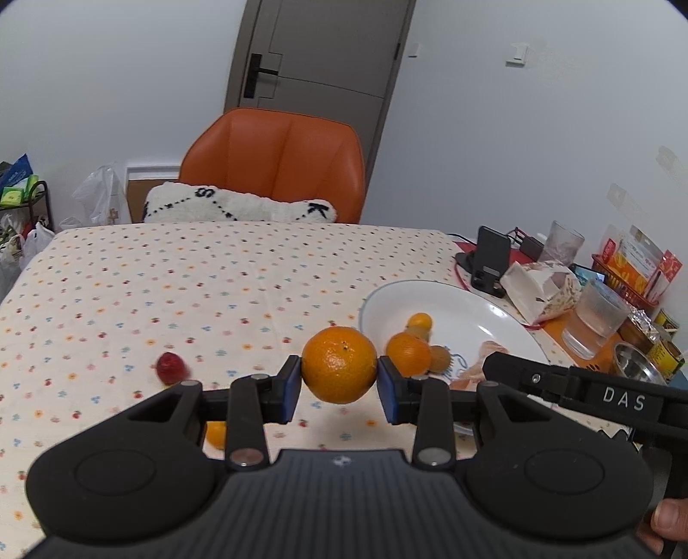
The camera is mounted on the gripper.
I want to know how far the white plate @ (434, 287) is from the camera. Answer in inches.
14.0 in.
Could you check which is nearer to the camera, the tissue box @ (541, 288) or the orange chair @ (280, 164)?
The tissue box.
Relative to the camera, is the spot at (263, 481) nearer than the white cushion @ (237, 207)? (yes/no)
Yes.
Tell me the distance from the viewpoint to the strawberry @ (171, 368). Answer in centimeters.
21.1 cm.
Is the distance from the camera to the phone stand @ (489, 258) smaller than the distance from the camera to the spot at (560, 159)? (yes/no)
Yes.
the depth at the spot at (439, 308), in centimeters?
35.2 cm.
